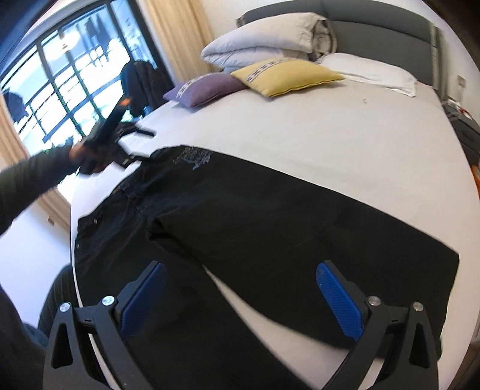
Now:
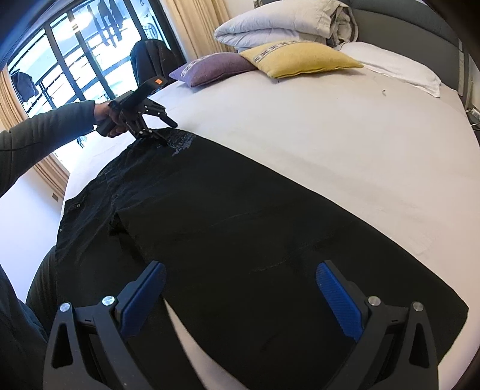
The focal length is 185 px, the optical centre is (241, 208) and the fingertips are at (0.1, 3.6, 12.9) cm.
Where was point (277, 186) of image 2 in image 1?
[293, 186]
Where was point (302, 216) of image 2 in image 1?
[319, 205]
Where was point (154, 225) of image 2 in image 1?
[199, 225]
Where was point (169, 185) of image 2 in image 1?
[199, 193]
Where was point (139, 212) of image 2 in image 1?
[181, 216]
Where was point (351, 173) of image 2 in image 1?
[349, 171]
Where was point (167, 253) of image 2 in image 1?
[211, 251]
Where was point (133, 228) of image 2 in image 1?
[179, 230]
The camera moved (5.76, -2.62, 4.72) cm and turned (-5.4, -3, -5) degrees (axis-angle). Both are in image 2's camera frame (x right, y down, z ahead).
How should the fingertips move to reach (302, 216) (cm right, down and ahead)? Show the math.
Match in image 1: (319, 205)
Lens distortion: too large to triangulate
Estimated depth ≈ 19.1 cm
Right of the camera ≈ 6.6 cm
Down from the camera ≈ 0.9 cm
From the fingertips = (right, down, depth) - fingertips = (6.6, 0.9, 19.1) - (0.1, 3.6, 12.9) = (6.5, -2.7, 6.2) cm
If I closed now, would that point be between the fingertips? no
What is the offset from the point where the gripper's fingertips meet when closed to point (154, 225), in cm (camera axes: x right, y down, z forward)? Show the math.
Match in image 1: (199, 225)
Lens distortion: too large to triangulate
Estimated depth ≈ 20.5 cm
Right of the camera ≈ -10.5 cm
Down from the camera ≈ 2.0 cm
From the fingertips = (right, down, depth) - fingertips = (-10.5, 2.0, 20.5) - (0.1, 3.6, 12.9) = (-10.6, -1.6, 7.6) cm
If I closed now, would that point be between the fingertips? no
